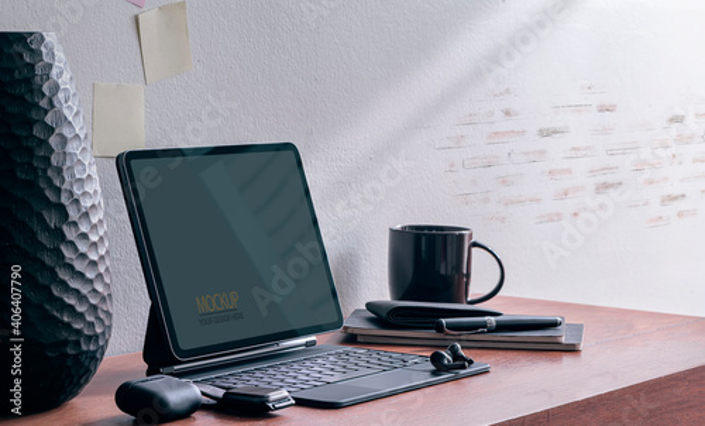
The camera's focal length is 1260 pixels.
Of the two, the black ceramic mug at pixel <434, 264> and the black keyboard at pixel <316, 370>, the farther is the black ceramic mug.
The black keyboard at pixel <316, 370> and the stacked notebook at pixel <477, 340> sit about 0.6 feet from each other.
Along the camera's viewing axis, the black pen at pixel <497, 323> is 4.0 feet out.
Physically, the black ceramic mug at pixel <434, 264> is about 0.4 feet in length.
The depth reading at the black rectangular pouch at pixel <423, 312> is 4.1 feet.
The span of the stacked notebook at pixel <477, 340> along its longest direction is 0.8 feet.
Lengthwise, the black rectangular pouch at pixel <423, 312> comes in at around 0.4 feet.
